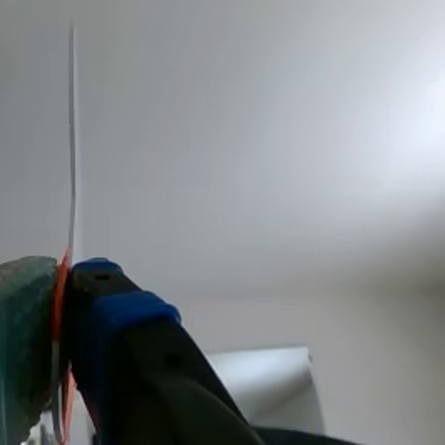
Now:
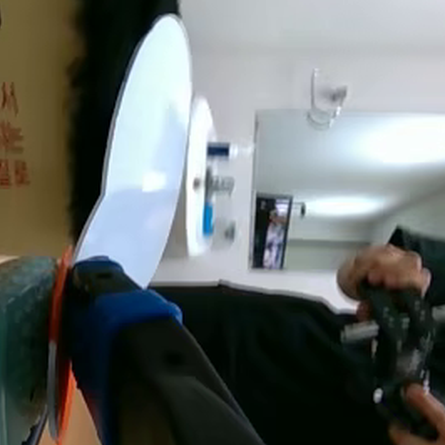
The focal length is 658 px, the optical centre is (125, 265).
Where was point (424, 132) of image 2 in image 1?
[237, 366]
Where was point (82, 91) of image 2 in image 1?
out of view
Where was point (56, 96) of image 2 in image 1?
out of view
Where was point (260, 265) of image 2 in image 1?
out of view
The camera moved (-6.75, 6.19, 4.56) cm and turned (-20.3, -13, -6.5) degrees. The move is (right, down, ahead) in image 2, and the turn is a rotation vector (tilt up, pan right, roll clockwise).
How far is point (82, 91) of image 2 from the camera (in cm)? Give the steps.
Match in image 1: out of view, so can't triangulate
Depth ≈ 13.0 cm
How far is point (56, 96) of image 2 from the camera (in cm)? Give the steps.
Match in image 1: out of view, so can't triangulate
Depth ≈ 13.3 cm
